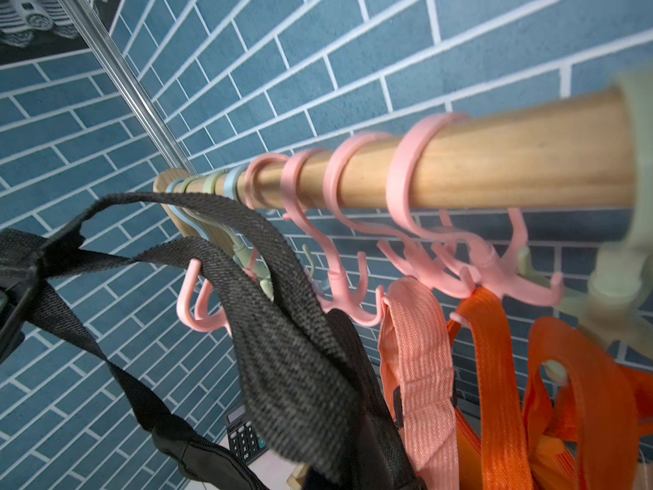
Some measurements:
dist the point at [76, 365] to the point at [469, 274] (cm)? I'd say 74.4 centimetres.
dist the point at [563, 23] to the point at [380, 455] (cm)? I'd say 28.4 centimetres.
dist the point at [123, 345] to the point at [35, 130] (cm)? I'd say 41.7 centimetres.
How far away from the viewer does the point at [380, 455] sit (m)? Looks like 0.068 metres.
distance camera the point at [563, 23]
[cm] It's about 19.5 centimetres away.
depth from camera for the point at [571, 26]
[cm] Its depth is about 19.4 centimetres.
